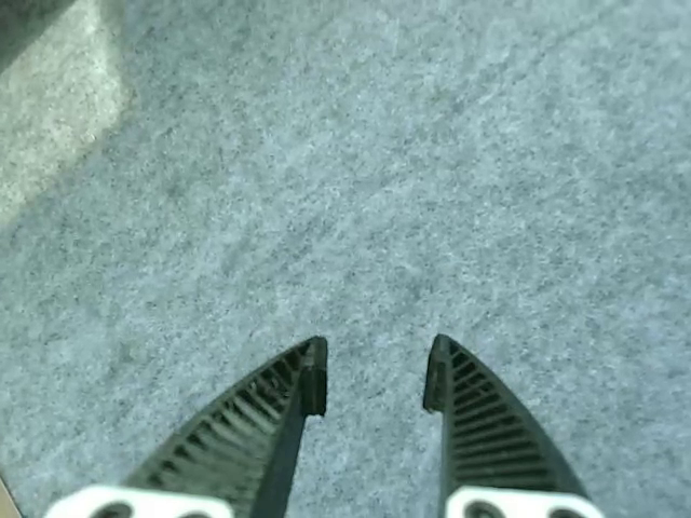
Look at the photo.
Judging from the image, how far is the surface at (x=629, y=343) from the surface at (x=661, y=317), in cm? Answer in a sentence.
The Euclidean distance from the surface at (x=629, y=343) to the surface at (x=661, y=317) measures 1.2 centimetres.
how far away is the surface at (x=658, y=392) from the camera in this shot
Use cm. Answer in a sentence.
From the viewpoint of this photo, the surface at (x=658, y=392) is 14.3 centimetres away.
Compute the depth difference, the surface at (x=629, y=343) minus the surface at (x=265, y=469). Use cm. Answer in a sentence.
The extra depth of the surface at (x=629, y=343) over the surface at (x=265, y=469) is 6.5 centimetres.
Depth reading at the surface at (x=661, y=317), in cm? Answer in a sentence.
The picture puts the surface at (x=661, y=317) at a depth of 14.7 centimetres.
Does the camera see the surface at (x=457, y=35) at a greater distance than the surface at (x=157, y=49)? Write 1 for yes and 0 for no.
0
